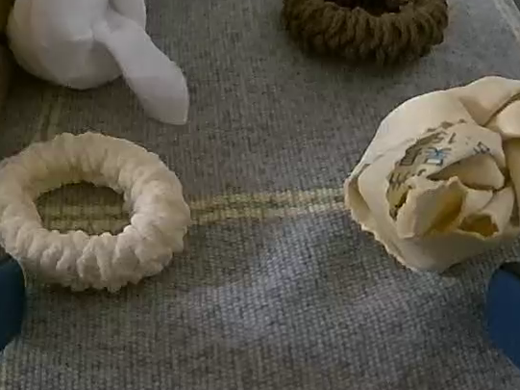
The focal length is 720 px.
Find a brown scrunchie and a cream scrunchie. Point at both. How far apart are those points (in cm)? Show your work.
Brown scrunchie: pixel (365, 45), depth ~ 19.4 cm
Cream scrunchie: pixel (152, 210), depth ~ 15.6 cm
Offset in the image plane ~ 6.6 cm
Depth offset = 19.4 - 15.6 = 3.8 cm
Distance = sqrt(offset in the image plane**2 + depth offset**2) = sqrt(6.6**2 + 3.8**2) = 7.6 cm
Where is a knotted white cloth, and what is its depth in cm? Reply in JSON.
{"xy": [82, 9], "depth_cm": 18.5}
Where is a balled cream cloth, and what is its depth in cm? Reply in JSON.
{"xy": [451, 170], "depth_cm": 14.2}
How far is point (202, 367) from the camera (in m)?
0.139
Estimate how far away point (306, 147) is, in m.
0.184
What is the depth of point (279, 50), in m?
0.209
